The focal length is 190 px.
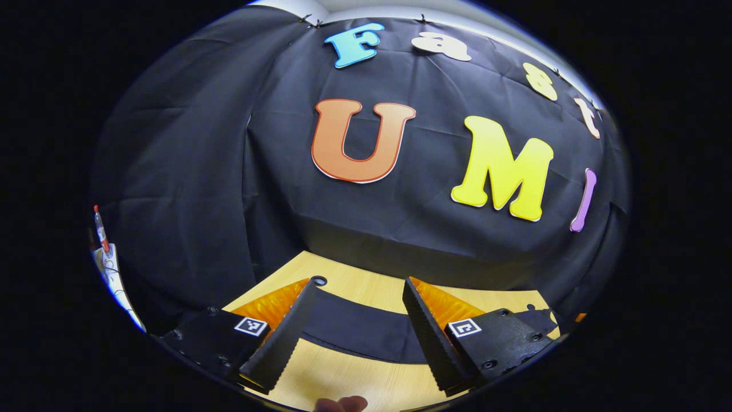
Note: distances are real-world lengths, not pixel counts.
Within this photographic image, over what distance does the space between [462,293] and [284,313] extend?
571 millimetres

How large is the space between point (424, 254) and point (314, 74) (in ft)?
2.20

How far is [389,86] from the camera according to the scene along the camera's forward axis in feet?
1.19

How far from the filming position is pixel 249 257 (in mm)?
629

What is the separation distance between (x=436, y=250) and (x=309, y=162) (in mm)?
429

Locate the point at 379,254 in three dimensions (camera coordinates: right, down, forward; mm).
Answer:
(41, 149, 512)

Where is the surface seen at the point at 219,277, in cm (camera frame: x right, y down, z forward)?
(-59.8, 32.0, 52.5)

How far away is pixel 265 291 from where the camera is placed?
1.324 feet

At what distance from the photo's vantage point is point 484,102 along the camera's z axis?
1.029 ft

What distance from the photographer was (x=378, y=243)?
1.605 feet

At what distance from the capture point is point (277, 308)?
0.282ft

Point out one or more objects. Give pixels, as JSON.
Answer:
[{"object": "table", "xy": [318, 280]}]

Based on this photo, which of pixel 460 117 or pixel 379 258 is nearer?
pixel 460 117

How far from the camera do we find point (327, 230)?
0.53 m

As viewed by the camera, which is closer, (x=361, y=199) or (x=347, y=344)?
(x=347, y=344)

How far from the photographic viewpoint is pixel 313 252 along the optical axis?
2.070 feet

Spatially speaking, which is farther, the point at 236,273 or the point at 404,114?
the point at 236,273

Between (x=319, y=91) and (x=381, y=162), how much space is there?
30.2 centimetres
